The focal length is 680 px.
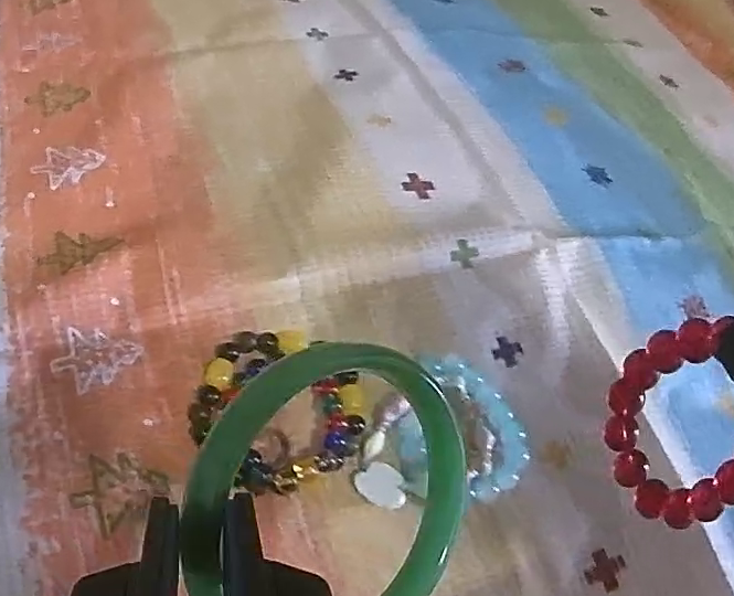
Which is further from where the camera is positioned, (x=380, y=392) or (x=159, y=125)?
(x=159, y=125)

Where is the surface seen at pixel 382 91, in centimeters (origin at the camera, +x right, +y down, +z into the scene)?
(1.5, -13.7, 44.1)

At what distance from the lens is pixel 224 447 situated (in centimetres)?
11.8

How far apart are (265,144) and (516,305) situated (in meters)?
0.17

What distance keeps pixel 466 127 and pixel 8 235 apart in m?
0.29

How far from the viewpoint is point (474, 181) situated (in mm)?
398

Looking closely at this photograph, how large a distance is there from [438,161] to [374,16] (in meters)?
0.18

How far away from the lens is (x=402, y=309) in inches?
12.98

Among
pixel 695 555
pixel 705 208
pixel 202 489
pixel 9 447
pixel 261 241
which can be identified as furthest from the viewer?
pixel 705 208

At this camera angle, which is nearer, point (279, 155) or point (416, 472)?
point (416, 472)

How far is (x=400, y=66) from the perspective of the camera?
1.528ft

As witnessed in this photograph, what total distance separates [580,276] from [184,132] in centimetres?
24.0

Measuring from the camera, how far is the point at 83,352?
0.928 ft

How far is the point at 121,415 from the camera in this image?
0.884 feet

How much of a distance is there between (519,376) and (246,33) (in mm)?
311

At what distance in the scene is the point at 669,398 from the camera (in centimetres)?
33.3

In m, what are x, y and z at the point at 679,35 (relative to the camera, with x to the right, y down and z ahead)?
(0.353, -0.281, 0.645)

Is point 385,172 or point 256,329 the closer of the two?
point 256,329

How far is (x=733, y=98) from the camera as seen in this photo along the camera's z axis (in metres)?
0.58

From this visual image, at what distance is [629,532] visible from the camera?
0.915 ft

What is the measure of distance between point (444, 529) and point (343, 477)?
13.7cm

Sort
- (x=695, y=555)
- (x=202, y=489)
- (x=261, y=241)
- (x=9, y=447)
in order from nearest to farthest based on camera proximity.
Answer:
(x=202, y=489) < (x=9, y=447) < (x=695, y=555) < (x=261, y=241)

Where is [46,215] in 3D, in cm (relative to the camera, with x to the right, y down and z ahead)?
(-16.6, -4.6, 32.6)
